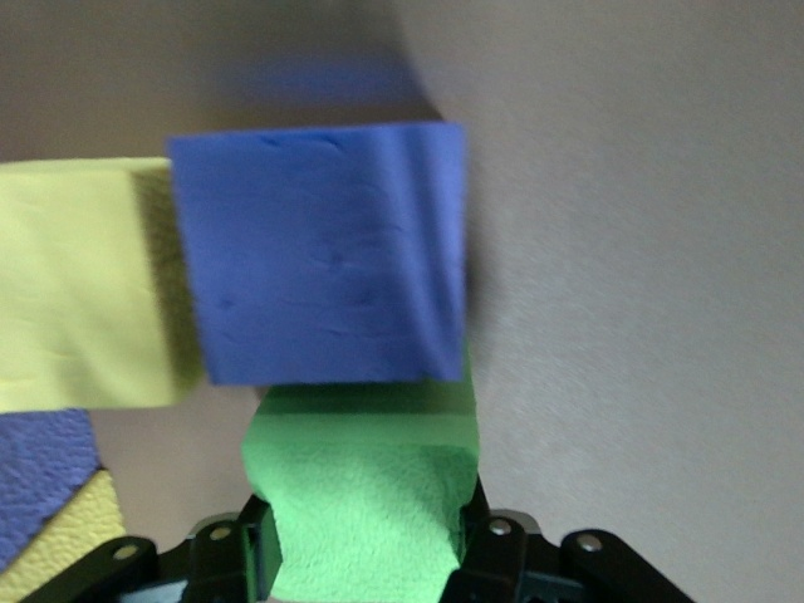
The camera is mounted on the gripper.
When pixel columns are numbered from the right, which object has the smaller column index, the yellow block located at <76, 289> or the green block located at <364, 496>? -> The green block
In image coordinates where x increases rightward, what sign, negative or positive, does the horizontal displacement from the yellow block located at <76, 289> to the green block located at <364, 496> have? -> Positive
